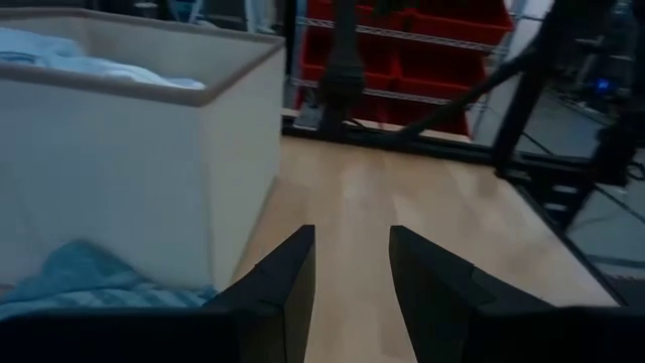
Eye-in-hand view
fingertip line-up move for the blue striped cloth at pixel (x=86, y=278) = Left: 18 cm / down: 9 cm.
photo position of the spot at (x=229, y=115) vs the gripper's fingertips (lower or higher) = Higher.
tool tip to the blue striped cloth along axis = 10 cm.
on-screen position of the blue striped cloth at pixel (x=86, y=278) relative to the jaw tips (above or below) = Below.
